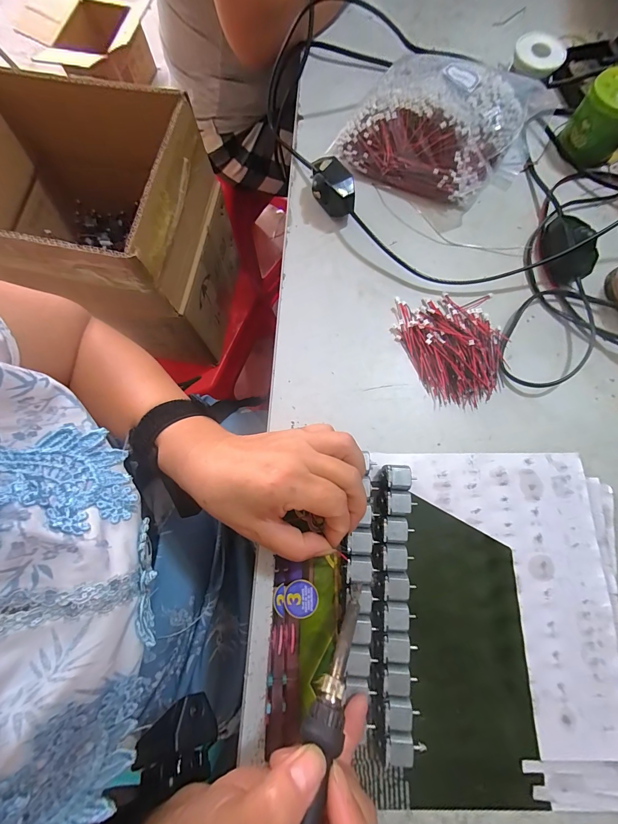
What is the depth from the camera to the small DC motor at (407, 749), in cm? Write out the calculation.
Opposite edges: (384, 748), (425, 748)
True size across the line of sight ≈ 2.7 cm
Apparent size = 425 - 384 = 41 px
Focal length ≈ 330 px
Depth = focal length · true size / apparent size = 330 · 2.7 / 41 = 21.7 cm
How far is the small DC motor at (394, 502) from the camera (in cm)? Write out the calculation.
Opposite edges: (381, 501), (412, 501)
True size across the line of sight ≈ 2.4 cm
Apparent size = 412 - 381 = 31 px
Depth = focal length · true size / apparent size = 330 · 2.4 / 31 = 25.5 cm
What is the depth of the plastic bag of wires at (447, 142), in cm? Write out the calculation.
Opposite edges: (350, 119), (504, 170)
True size across the line of sight ≈ 16.0 cm
Apparent size = √((504 - 350)² + (170 - 119)²) = 162 px
Depth = focal length · true size / apparent size = 330 · 16.0 / 162 = 32.6 cm
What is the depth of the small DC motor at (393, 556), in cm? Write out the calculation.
Opposite edges: (372, 558), (410, 558)
True size across the line of sight ≈ 2.8 cm
Apparent size = 410 - 372 = 38 px
Depth = focal length · true size / apparent size = 330 · 2.8 / 38 = 24.3 cm
